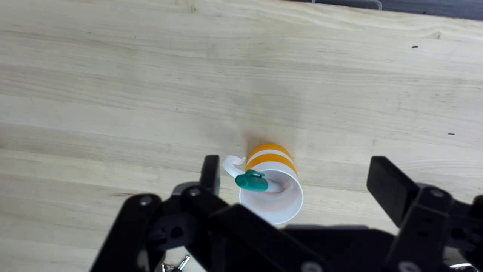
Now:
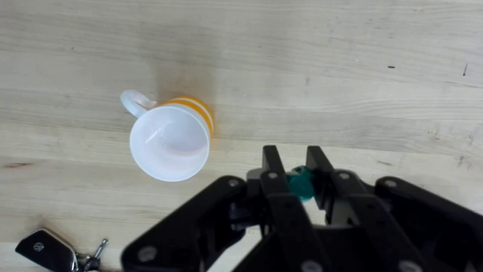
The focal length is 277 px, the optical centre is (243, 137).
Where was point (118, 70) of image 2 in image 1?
[213, 127]
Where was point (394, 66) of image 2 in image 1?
[453, 133]
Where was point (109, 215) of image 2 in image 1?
hidden
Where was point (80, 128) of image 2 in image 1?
[177, 169]
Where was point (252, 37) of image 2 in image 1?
[329, 105]
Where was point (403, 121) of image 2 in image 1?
[457, 178]
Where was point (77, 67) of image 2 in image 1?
[179, 123]
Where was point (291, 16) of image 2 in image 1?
[365, 90]
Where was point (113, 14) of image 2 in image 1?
[213, 83]
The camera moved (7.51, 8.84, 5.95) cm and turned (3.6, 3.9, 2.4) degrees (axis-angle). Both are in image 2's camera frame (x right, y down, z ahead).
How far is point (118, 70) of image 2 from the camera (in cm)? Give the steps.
Same point in image 1: (213, 127)
Lens distortion: small
With the camera's turn undone = (213, 127) rotated by (-3.6, -3.9, -2.4) degrees = (194, 146)
Disparity in x = 194 - 118 = 76 px
Pixels from centre = 194 - 243 = -49 px
Depth = (focal length * move right - pixels from centre * move ahead) / disparity = (277 * 7.51 - (-49) * 5.95) / 76 = (2080.27 - (-291.55)) / 76 = 2371.82 / 76 = 31.2 cm
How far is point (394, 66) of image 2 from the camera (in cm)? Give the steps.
Same point in image 1: (453, 133)
Lens distortion: small
With the camera's turn undone = (453, 133) rotated by (-3.6, -3.9, -2.4) degrees = (425, 142)
Disparity in y = 142 - 66 = 76 px
Pixels from centre = 142 - 137 = 5 px
Depth = (focal length * move down - pixels from centre * move ahead) / disparity = (277 * 8.84 - 5 * 5.95) / 76 = (2448.68 - 29.75) / 76 = 2418.93 / 76 = 31.8 cm
